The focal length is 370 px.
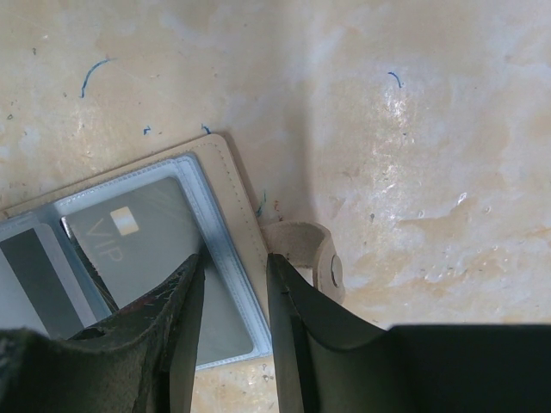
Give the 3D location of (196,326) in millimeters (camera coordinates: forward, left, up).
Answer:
(122, 26, -40)

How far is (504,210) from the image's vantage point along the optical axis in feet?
0.468

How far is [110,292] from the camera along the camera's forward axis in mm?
160

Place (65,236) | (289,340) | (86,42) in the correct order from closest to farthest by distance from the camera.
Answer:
(289,340) < (86,42) < (65,236)

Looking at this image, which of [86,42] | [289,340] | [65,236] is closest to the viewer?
[289,340]

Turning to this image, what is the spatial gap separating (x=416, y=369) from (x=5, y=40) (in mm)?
166

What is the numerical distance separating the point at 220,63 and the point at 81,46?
52mm

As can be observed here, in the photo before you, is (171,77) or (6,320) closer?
(171,77)

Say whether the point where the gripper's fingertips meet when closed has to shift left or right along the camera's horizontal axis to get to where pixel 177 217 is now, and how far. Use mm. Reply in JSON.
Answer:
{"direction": "left", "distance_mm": 24}

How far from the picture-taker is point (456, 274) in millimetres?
153

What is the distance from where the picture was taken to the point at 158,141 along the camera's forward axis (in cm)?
14.0

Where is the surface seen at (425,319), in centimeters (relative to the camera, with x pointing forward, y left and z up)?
(16.1, -6.3, -4.8)

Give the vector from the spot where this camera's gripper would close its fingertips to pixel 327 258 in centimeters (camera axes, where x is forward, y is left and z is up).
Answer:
(0.1, -3.6, 0.1)

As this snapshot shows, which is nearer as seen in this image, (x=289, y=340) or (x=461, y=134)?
(x=289, y=340)

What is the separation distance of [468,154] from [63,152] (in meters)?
0.154

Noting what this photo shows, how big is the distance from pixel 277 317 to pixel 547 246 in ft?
0.360

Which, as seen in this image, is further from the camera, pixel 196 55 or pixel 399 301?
pixel 399 301

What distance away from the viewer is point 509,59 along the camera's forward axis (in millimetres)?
125

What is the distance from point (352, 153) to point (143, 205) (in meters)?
0.085

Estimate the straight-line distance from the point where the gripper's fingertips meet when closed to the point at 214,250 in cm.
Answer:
1.1

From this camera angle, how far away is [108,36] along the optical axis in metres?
0.128

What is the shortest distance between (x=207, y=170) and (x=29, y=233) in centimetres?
8.1

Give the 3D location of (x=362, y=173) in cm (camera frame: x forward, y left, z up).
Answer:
(14.1, -3.2, 1.2)

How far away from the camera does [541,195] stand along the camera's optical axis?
0.140 metres

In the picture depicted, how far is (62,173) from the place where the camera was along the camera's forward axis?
0.147m

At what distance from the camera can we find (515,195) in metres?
0.141

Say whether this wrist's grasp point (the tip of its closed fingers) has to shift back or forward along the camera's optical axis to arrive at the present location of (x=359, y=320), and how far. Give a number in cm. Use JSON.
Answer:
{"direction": "back", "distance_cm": 6.4}
